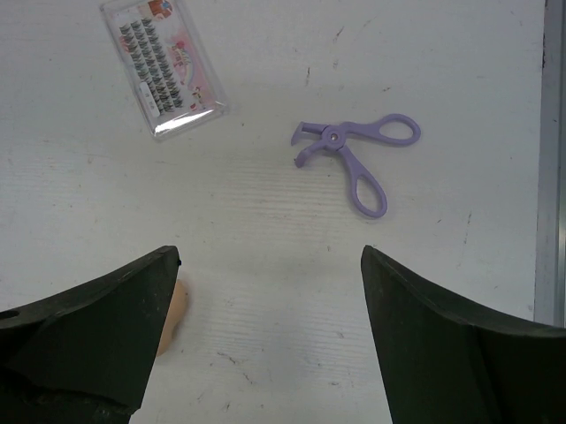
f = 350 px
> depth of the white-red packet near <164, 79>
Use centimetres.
27.9 centimetres
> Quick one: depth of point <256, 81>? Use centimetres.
27.8 centimetres
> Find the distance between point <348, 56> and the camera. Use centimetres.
27.8 centimetres
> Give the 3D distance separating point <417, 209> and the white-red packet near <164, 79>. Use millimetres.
227 millimetres
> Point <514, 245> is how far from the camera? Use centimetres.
26.5 centimetres
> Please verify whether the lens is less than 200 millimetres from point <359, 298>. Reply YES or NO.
NO
